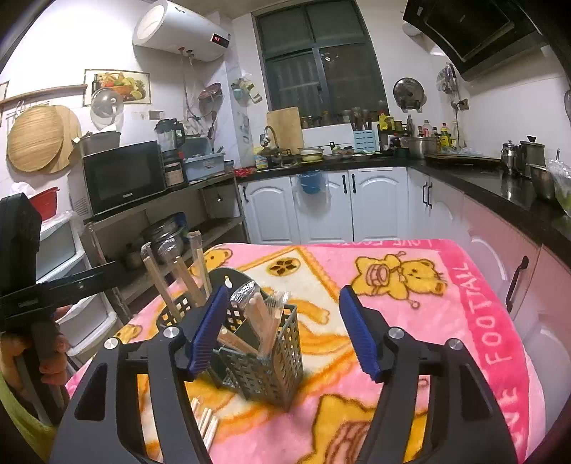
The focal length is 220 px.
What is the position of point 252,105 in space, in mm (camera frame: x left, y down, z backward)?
(302, -1284, -1897)

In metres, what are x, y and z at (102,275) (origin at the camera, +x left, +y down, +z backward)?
(0.133, 0.030, -0.118)

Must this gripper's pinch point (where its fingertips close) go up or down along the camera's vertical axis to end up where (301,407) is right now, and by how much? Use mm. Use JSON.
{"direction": "down", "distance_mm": 176}

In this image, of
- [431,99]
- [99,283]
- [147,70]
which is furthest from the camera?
[431,99]

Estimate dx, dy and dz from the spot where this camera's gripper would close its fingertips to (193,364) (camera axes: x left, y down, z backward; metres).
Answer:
(0.033, 0.010, 0.065)

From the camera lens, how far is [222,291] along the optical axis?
11.3cm

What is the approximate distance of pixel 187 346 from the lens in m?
0.071

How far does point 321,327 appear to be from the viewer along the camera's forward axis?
1.118 ft

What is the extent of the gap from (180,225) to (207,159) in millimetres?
525

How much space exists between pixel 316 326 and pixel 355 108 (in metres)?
1.951

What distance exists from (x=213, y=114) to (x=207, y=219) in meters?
0.964

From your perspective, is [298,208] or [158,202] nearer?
[158,202]

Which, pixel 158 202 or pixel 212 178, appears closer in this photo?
pixel 158 202

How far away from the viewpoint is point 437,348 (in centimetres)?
6.6

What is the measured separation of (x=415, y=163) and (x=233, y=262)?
42.20 inches

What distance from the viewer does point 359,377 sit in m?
0.233

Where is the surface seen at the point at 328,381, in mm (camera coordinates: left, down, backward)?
(-60, 194, -240)

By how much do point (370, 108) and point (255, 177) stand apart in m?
1.233

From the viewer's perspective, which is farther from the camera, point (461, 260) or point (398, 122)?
point (398, 122)

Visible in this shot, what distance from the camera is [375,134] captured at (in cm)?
165.3

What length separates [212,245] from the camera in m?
1.554

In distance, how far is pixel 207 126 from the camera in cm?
174.8

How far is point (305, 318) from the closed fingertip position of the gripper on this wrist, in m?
0.267

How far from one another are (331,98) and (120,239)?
2080mm

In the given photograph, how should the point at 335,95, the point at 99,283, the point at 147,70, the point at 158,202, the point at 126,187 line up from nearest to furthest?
the point at 99,283, the point at 126,187, the point at 158,202, the point at 147,70, the point at 335,95

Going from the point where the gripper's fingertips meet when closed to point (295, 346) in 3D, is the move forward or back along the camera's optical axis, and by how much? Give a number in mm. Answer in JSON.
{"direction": "forward", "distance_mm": 99}

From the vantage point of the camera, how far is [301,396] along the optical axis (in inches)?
8.81
